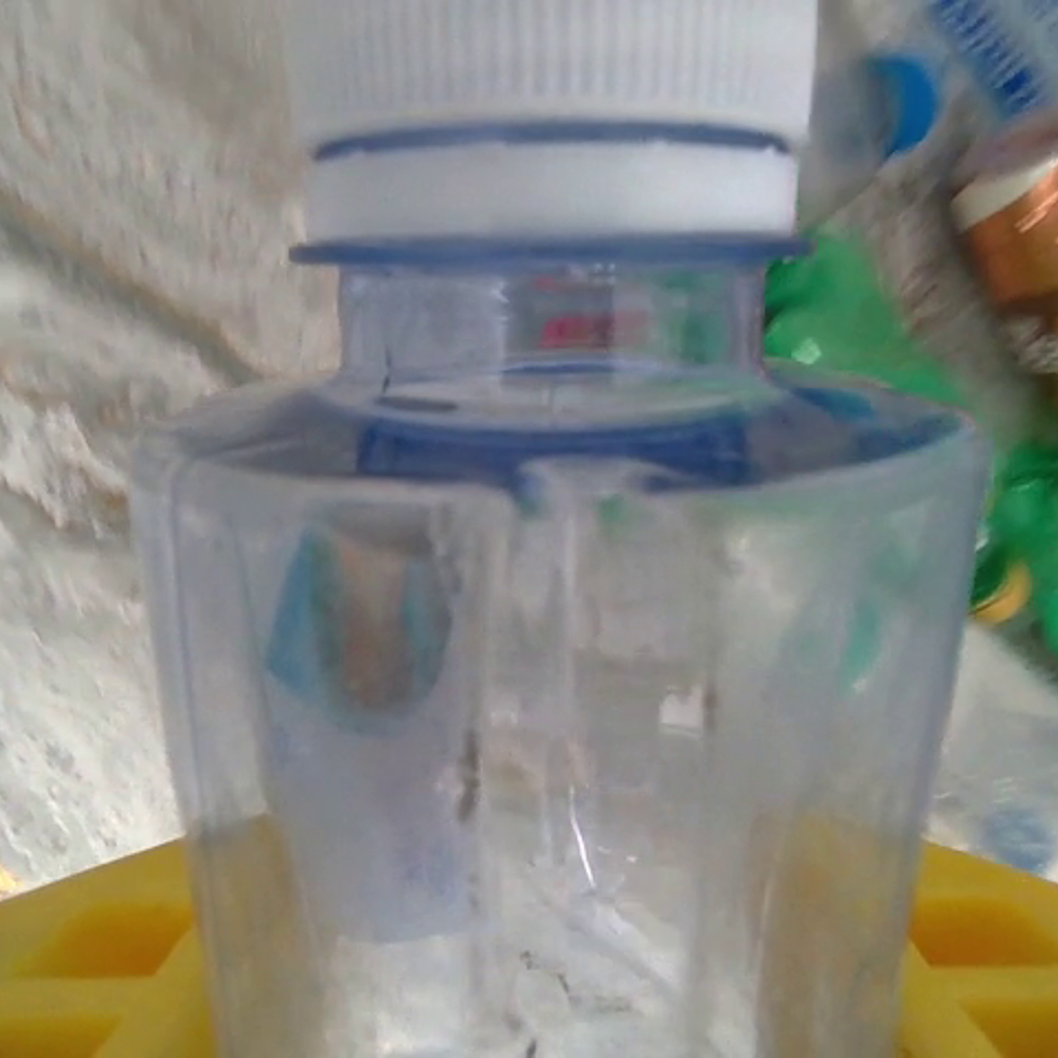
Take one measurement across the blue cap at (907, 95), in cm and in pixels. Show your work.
True size ~ 2.7 cm
Edge pixels: (900, 53), (916, 144)
Size in pixels = sqrt((916 - 900)**2 + (144 - 53)**2) = 92 px
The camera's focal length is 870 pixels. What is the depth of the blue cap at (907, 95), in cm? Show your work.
Distance = focal length * true size / size in pixels = 870 * 2.7 / 92 = 25.5 cm
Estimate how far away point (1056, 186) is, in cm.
26.3
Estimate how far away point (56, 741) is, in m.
0.200
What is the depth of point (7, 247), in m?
0.195
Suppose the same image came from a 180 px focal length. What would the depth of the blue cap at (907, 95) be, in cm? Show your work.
Distance = focal length * true size / size in pixels = 180 * 2.7 / 92 = 5.3 cm
